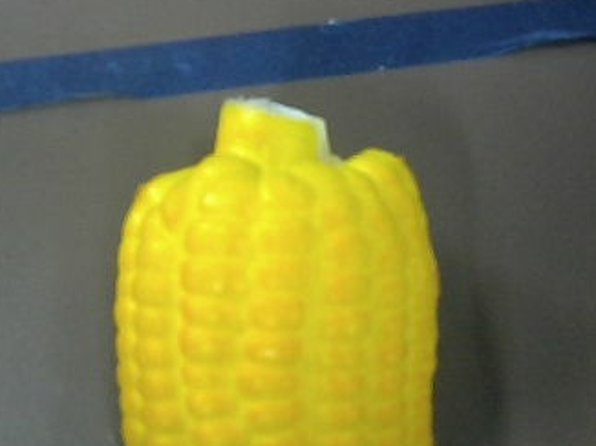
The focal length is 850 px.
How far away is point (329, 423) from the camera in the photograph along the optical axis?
12.1 centimetres

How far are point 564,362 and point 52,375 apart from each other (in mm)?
97

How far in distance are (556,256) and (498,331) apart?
18 millimetres

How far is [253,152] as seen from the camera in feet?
0.41

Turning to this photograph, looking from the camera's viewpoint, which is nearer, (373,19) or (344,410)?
(344,410)

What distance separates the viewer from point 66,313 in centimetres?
15.3

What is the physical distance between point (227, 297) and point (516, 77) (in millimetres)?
78

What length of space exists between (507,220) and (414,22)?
0.134 feet

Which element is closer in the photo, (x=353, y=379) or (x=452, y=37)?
(x=353, y=379)

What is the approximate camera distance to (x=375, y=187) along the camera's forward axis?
0.13 m

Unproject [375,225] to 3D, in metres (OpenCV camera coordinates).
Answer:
(0.011, 0.000, 0.123)

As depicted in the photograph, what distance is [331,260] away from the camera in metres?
0.12

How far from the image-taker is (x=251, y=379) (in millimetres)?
119

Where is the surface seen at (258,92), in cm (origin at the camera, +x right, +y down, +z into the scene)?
(-0.7, -2.4, 15.7)

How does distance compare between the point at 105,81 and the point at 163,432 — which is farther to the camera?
the point at 105,81

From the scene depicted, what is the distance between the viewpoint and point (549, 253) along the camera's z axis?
0.546 feet

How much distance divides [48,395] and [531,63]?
0.359 ft

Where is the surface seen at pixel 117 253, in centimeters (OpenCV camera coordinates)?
(-3.3, 0.6, 15.4)

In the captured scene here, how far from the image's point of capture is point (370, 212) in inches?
4.83

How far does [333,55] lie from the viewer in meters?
0.16

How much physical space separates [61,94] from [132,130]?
0.57 inches
